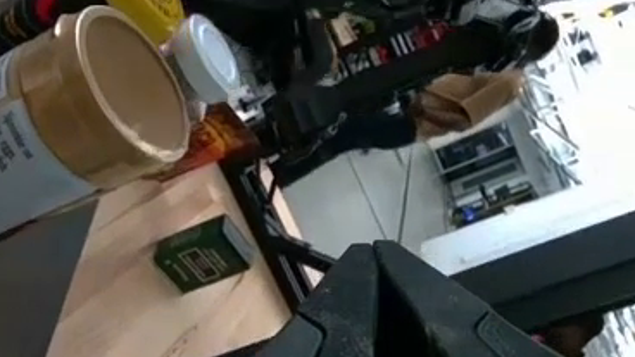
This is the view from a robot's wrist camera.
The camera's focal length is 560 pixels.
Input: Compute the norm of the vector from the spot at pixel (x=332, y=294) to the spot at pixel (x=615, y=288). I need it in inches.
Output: 4.0 in
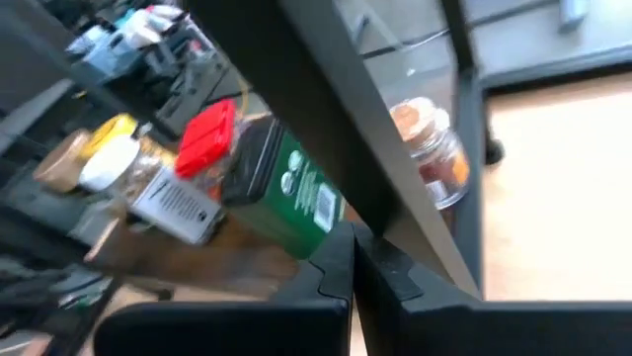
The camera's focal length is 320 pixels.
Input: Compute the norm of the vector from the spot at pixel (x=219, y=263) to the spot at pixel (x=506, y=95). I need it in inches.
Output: 13.5 in
